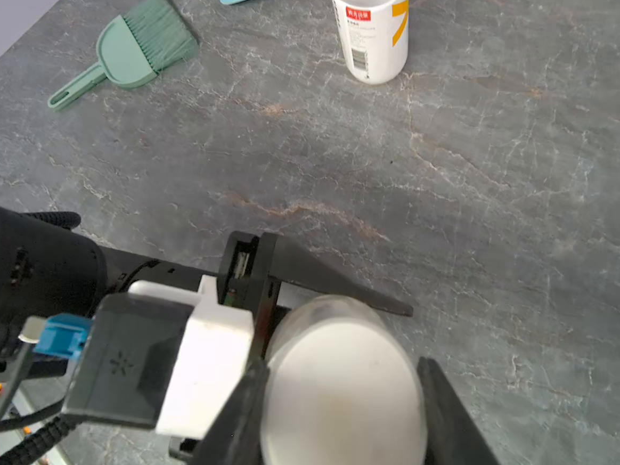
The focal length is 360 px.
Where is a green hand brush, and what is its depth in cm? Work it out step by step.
Pixel: (144, 39)
Edges: (48, 105), (181, 18)
Apparent size = sqrt((181 - 48)^2 + (105 - 18)^2) = 159 px
Actual size ≈ 19.5 cm
Depth = focal length * actual size / apparent size = 360 * 19.5 / 159 = 44.2 cm
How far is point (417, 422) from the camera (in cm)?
8.1
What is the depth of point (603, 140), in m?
0.326
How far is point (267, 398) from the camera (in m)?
0.080
